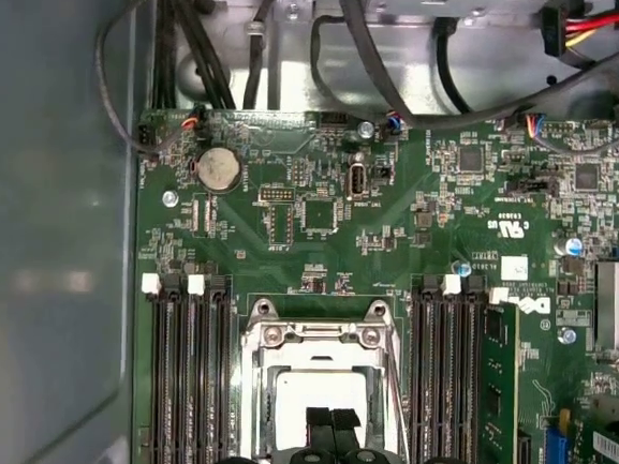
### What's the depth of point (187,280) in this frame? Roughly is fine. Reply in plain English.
The estimated depth of point (187,280) from the camera is 19 cm.

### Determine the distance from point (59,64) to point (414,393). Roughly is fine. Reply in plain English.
Point (59,64) and point (414,393) sit about 20 cm from each other.

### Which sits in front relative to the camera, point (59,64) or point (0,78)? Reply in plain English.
Point (59,64) and point (0,78) differ in depth, and the closer of them is point (0,78).

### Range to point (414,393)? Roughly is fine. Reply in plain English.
The estimated depth of point (414,393) from the camera is 20 cm.

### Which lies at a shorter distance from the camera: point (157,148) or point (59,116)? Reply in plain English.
Weighing point (157,148) against point (59,116) for camera distance, the nearer is point (59,116).

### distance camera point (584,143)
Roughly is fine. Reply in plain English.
Point (584,143) appears at a camera distance of 21 cm.

